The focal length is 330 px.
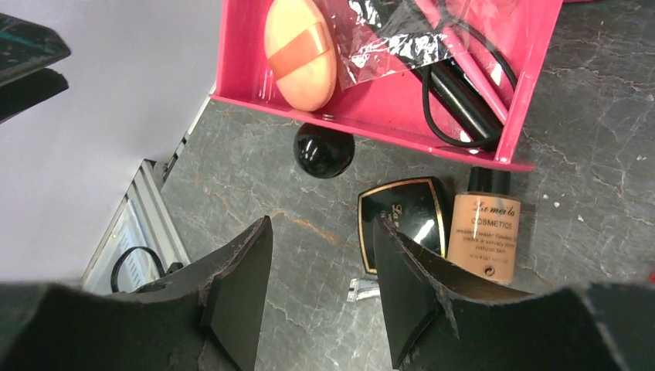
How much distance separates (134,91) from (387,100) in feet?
1.485

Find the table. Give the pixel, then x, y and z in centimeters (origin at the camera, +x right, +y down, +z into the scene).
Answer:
[255, 193], at (-7.7, 0.8, 36.4)

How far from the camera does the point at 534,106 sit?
0.213 metres

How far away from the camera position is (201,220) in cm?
41.8

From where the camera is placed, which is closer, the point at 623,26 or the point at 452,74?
the point at 452,74

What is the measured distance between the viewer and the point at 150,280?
466 mm

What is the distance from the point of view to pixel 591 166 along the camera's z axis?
0.623 ft

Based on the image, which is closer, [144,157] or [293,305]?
[293,305]

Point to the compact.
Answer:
(402, 224)

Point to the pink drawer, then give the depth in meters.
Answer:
(363,116), 0.166 meters

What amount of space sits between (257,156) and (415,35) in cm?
26.2

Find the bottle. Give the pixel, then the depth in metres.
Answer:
(484, 232), 0.187 metres

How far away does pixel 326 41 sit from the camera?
0.149 meters

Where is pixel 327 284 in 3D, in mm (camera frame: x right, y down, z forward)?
(2, 84, 285)

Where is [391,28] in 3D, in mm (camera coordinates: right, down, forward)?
(29, -70, 146)

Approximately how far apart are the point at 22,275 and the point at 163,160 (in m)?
0.296

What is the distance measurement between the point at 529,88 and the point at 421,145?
36mm

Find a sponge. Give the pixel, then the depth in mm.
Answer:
(301, 50), 158 mm

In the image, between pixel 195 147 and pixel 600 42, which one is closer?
pixel 600 42

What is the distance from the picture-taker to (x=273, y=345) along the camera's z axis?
1.017 ft

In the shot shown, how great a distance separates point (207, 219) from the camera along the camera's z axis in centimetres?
41.0

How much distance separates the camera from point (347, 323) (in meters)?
0.267
